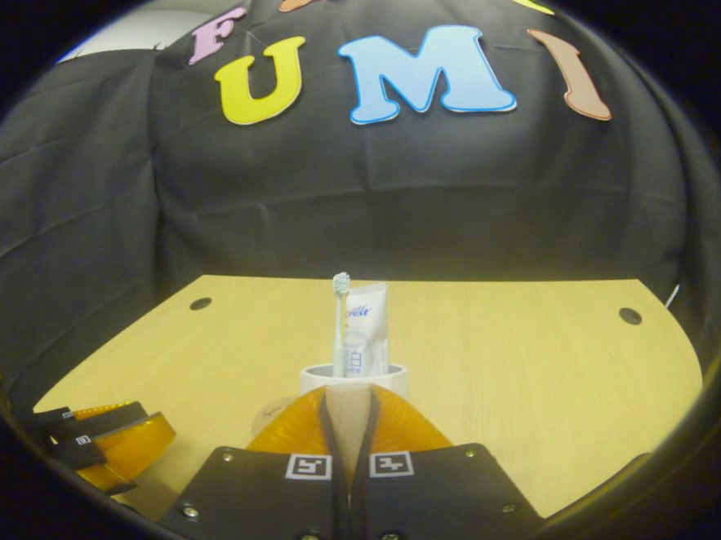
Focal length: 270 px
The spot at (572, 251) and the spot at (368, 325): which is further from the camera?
The spot at (572, 251).
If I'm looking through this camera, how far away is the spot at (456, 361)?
Approximately 11.6 in.
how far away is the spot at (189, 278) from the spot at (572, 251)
Approximately 45.8 in.
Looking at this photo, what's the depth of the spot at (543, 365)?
Approximately 9.8 in.
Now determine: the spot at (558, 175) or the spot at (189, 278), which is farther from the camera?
The spot at (189, 278).
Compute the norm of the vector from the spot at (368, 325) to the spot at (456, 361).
Approximately 8.1 in.
